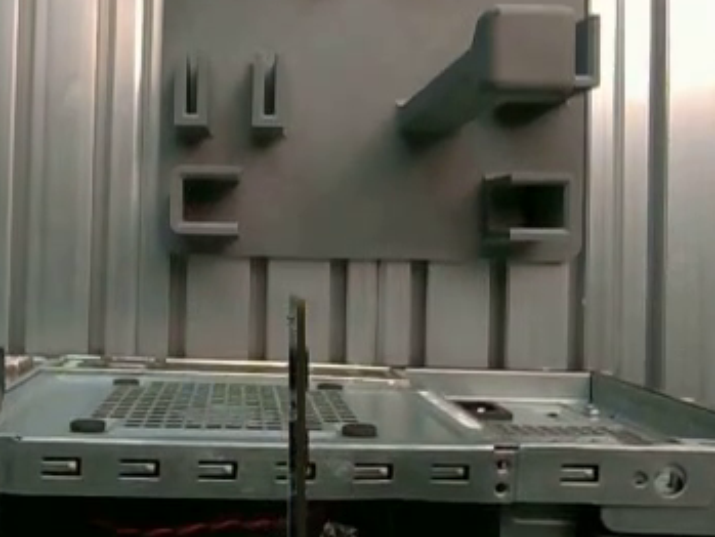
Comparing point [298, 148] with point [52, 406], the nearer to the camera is point [52, 406].
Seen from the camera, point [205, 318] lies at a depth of fifteen inches.
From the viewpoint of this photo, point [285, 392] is twelve inches away.
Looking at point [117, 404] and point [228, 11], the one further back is point [228, 11].
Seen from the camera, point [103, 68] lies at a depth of fifteen inches.
